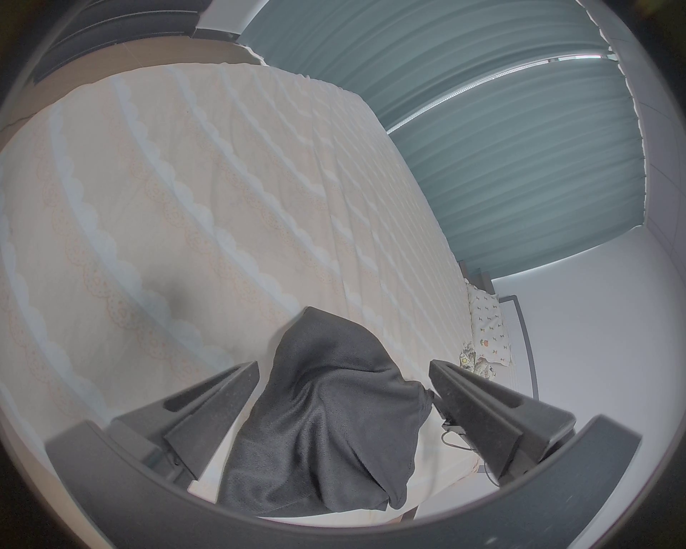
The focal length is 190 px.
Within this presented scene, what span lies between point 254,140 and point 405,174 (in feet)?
2.73

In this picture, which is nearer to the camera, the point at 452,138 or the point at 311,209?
the point at 311,209

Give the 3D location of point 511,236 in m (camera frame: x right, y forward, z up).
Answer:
(1.570, 1.329, 0.360)

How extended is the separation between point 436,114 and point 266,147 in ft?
4.62

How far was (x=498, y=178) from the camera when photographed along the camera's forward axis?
1.06 metres

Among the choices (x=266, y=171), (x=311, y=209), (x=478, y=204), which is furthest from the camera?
(x=478, y=204)

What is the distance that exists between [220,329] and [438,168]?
161.5 cm

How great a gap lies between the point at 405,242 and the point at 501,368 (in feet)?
4.87

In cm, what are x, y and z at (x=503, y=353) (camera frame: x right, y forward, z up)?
(123.6, 107.2, -60.4)

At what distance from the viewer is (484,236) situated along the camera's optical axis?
144.8cm

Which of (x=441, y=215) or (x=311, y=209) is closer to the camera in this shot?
(x=311, y=209)

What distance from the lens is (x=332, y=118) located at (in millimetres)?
382

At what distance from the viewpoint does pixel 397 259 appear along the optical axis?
398 millimetres

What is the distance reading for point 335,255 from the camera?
0.781ft

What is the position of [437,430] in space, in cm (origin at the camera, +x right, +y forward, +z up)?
(24.6, 35.9, -40.3)

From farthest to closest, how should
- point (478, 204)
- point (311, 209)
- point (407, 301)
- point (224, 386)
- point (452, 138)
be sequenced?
1. point (478, 204)
2. point (452, 138)
3. point (407, 301)
4. point (311, 209)
5. point (224, 386)

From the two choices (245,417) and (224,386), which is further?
(245,417)

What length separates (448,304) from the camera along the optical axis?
2.318 feet

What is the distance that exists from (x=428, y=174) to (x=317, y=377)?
158.8 centimetres

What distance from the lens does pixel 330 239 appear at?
23.9 centimetres

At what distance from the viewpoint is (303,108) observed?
288 millimetres

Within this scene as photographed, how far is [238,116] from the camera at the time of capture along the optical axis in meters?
0.17

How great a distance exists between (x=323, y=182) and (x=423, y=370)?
16.58 inches
